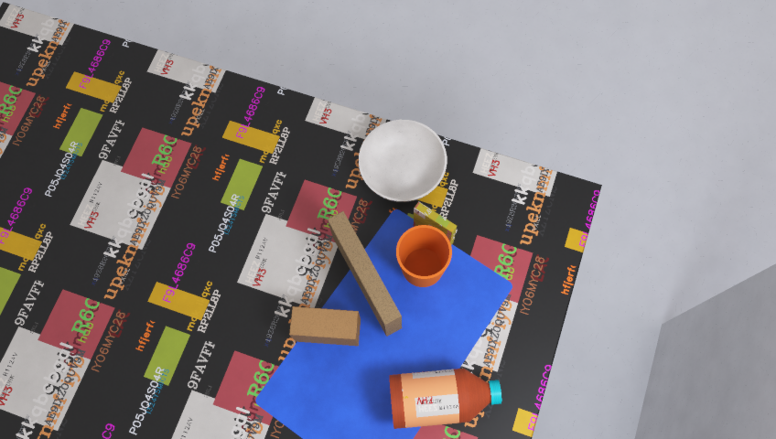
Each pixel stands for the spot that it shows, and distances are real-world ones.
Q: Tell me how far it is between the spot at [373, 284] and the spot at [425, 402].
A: approximately 6.3 inches
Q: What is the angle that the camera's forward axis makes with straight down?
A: approximately 18 degrees
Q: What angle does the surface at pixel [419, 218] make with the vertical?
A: approximately 0 degrees
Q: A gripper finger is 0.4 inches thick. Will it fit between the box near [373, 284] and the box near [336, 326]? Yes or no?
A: yes
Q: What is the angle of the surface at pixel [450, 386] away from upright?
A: approximately 73 degrees
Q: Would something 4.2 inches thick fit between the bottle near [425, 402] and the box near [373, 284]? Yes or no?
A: no
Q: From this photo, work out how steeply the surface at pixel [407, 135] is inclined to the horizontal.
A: approximately 43 degrees
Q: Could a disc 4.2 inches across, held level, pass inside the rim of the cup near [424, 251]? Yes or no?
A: no
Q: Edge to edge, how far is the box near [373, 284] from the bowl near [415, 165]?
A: approximately 2.4 inches
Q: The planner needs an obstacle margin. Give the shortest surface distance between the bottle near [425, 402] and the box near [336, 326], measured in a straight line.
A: approximately 2.4 inches
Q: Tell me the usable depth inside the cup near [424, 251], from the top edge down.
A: approximately 3.0 inches
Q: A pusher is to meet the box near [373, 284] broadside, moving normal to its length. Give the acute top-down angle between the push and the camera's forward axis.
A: approximately 62 degrees
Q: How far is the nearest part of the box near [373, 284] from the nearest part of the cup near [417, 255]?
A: approximately 1.2 inches
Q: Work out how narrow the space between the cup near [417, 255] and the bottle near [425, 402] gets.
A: approximately 4.6 inches
